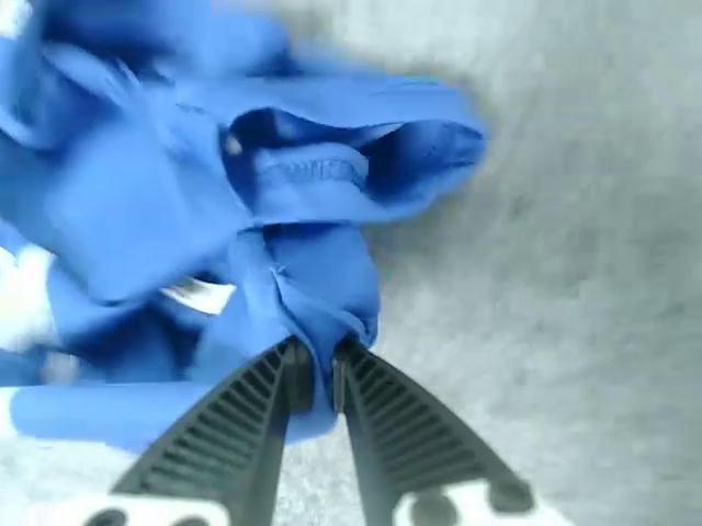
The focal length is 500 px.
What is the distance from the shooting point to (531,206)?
18.5 centimetres

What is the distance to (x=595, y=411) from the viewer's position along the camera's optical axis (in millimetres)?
187

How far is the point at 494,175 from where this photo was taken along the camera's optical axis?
0.607ft

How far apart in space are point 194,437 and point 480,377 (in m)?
0.129

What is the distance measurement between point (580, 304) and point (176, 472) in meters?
0.157

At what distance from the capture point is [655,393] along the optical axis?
18.4 cm

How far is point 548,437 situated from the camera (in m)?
0.190

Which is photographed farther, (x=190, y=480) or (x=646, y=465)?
(x=646, y=465)

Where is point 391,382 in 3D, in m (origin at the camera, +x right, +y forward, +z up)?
(0.011, 0.112, -0.028)

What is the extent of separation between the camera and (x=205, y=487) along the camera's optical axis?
0.081m

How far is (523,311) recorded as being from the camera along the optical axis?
0.622 ft

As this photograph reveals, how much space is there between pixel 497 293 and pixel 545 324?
0.021m

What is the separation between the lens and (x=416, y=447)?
0.090 metres

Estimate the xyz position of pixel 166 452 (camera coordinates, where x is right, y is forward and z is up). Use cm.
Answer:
(-3.1, 8.9, -3.4)

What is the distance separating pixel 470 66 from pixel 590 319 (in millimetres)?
103

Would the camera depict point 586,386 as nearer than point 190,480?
No
